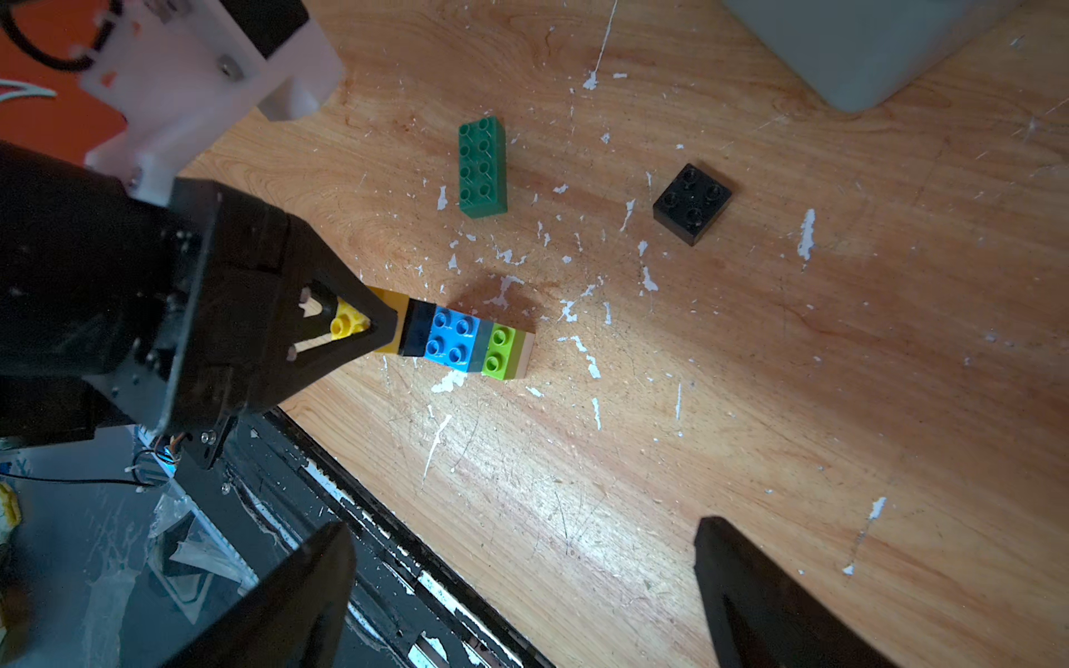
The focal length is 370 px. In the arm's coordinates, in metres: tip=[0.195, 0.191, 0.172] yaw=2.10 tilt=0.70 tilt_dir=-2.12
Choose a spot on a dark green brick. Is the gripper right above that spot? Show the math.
Dark green brick: pixel (484, 193)
Where the gripper would land: (614, 445)
Offset right in the image ≈ -0.087 m
Offset up in the image ≈ 0.164 m
Image right, in the arm's axes = (cos(yaw), sin(yaw)) = (cos(2.10), sin(2.10)) = (-0.505, 0.863)
Image up, in the arm's axes = (-sin(yaw), cos(yaw)) = (-0.863, -0.505)
Move = offset right × image right + offset up × image up = -0.087 × (-0.505, 0.863) + 0.164 × (-0.863, -0.505) = (-0.098, -0.158) m
New position = tip + move = (0.195, 0.191) + (-0.098, -0.158) = (0.097, 0.033) m
Distance to move = √((-0.098)² + (-0.158)²) = 0.186 m
Lined up (within 0.02 m)? 0.186 ≥ 0.02, so no
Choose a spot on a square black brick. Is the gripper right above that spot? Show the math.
Square black brick: pixel (696, 196)
Where the gripper would land: (614, 445)
Offset right in the image ≈ 0.054 m
Offset up in the image ≈ 0.140 m
Image right, in the arm's axes = (cos(yaw), sin(yaw)) = (cos(2.10), sin(2.10)) = (-0.505, 0.863)
Image up, in the arm's axes = (-sin(yaw), cos(yaw)) = (-0.863, -0.505)
Move = offset right × image right + offset up × image up = 0.054 × (-0.505, 0.863) + 0.140 × (-0.863, -0.505) = (-0.148, -0.024) m
New position = tip + move = (0.195, 0.191) + (-0.148, -0.024) = (0.047, 0.167) m
Distance to move = √((-0.148)² + (-0.024)²) = 0.150 m
Lined up (within 0.02 m)? 0.150 ≥ 0.02, so no
